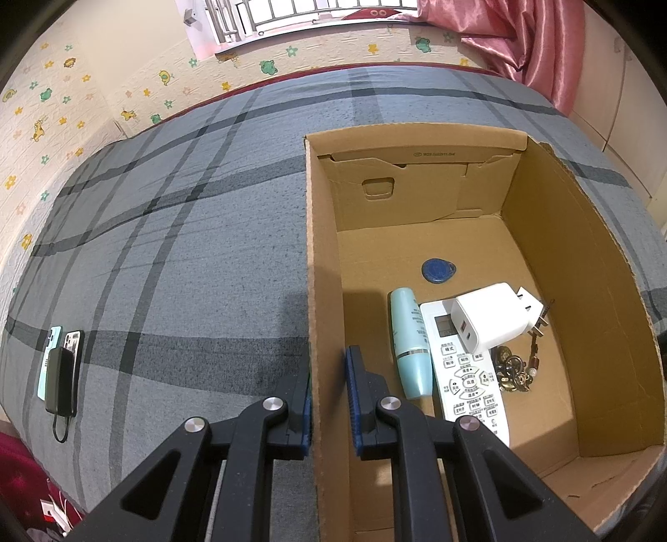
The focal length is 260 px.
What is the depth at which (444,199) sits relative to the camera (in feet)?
0.766

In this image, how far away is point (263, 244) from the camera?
288 millimetres

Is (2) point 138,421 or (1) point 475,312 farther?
(2) point 138,421

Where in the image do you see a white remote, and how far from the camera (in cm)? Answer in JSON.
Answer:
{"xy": [467, 366], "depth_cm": 16.3}

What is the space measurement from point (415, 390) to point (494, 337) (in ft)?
0.218

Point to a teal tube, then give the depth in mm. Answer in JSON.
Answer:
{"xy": [410, 342], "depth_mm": 176}

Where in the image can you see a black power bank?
(61,375)

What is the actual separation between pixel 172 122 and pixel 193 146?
36.9cm

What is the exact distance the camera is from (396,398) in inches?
3.12

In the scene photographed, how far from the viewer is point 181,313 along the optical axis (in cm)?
25.9

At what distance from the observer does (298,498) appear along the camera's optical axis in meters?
0.150

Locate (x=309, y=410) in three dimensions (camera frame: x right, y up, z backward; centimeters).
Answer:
(-0.7, -4.1, -8.0)

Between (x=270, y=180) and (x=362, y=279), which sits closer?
(x=362, y=279)

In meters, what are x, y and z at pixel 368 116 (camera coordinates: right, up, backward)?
(0.076, 0.331, -0.411)

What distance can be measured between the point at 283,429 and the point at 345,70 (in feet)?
2.844

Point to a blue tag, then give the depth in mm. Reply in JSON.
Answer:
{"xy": [437, 270], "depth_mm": 225}

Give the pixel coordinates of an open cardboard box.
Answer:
(584, 259)

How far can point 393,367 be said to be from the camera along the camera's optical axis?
0.192 m

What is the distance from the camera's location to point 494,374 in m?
0.154

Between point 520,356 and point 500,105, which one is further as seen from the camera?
point 500,105

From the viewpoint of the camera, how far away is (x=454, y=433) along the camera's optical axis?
0.212 feet

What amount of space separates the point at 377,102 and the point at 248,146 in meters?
0.292

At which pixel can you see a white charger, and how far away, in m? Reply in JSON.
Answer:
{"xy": [495, 317], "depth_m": 0.153}
